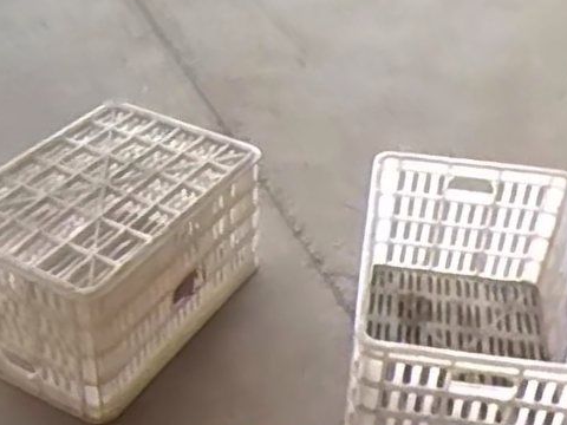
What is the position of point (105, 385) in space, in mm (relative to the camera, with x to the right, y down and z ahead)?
(-280, 272, 1292)

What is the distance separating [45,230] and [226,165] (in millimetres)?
351

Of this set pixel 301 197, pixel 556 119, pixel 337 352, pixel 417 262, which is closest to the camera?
pixel 337 352

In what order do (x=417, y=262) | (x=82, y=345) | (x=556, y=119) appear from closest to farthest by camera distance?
(x=82, y=345) → (x=417, y=262) → (x=556, y=119)

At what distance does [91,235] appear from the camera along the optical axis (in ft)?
4.247

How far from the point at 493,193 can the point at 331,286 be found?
0.365 m

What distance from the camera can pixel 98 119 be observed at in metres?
1.650

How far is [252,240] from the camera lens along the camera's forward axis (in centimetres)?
165.5

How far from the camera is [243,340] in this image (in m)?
1.549

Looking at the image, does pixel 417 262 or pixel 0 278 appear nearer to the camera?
pixel 0 278

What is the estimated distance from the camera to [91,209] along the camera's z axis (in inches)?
54.79

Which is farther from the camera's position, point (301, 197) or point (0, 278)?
point (301, 197)

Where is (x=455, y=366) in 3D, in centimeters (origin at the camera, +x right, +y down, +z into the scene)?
(22.8, 20.4, 109.2)

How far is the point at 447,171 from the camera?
58.14 inches

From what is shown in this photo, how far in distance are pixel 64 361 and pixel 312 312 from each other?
0.466m

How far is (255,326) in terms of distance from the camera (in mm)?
1553

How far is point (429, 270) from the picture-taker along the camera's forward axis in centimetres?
159.6

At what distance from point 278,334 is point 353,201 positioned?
1.590ft

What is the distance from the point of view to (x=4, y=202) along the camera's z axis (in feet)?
4.641

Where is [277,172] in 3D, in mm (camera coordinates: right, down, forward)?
(-16, -94, 1948)

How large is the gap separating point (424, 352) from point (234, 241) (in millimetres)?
568

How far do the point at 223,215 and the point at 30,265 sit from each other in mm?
372

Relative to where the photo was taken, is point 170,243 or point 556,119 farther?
point 556,119
